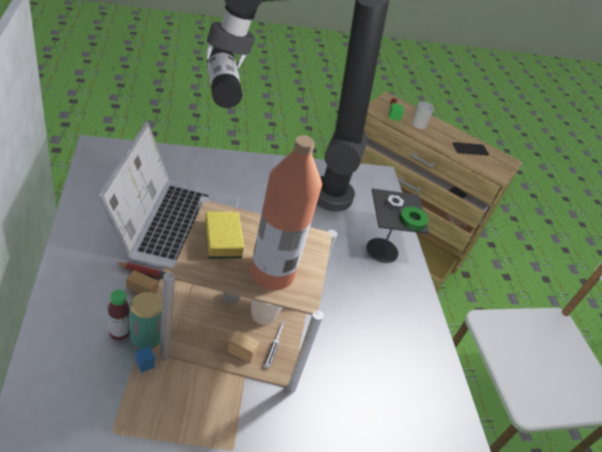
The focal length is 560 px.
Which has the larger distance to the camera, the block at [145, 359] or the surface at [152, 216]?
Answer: The surface at [152, 216]
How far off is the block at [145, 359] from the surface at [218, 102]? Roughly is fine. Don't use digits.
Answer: Two feet
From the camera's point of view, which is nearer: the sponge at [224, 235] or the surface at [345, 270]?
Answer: The sponge at [224, 235]
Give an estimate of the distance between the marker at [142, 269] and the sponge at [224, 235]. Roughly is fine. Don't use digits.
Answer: One foot
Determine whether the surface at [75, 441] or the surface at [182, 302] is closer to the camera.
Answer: The surface at [75, 441]
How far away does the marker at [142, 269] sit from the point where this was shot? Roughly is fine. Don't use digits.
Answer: Four feet
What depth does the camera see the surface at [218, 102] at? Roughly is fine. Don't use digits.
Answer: Five feet
